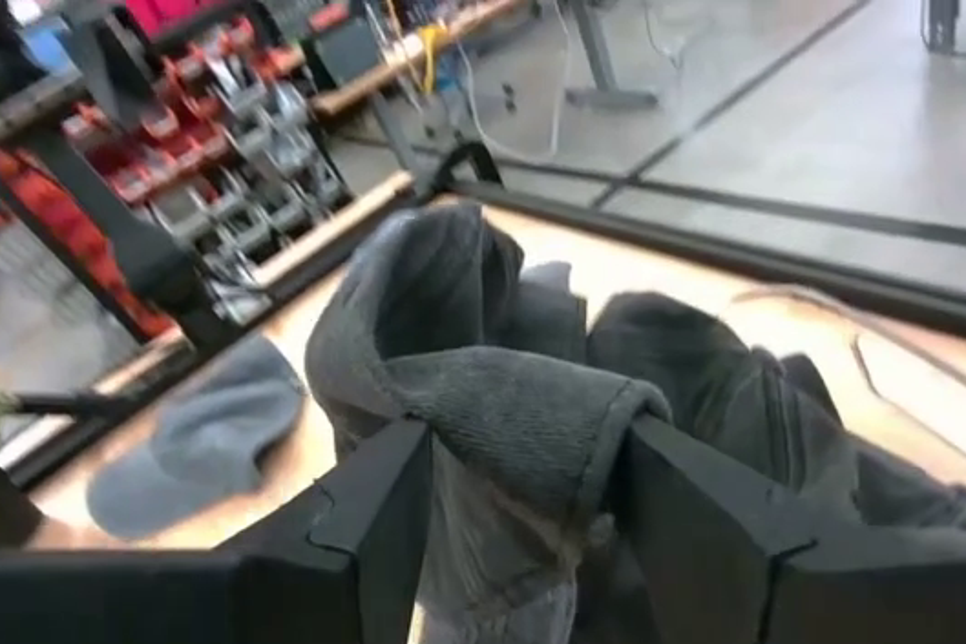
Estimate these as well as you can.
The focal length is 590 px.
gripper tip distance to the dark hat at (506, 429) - 0.012 m
